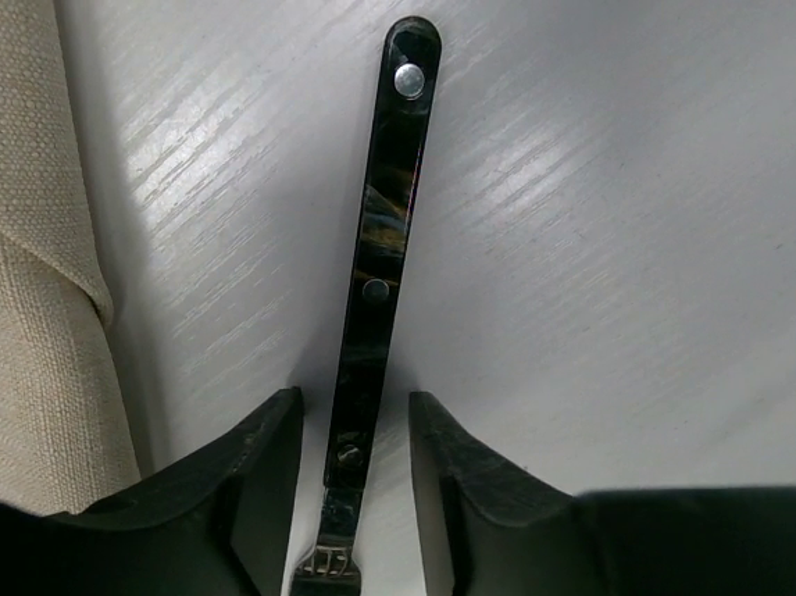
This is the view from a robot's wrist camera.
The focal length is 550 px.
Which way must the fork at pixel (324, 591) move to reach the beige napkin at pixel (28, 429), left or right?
left

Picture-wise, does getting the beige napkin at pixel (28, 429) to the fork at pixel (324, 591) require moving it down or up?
down

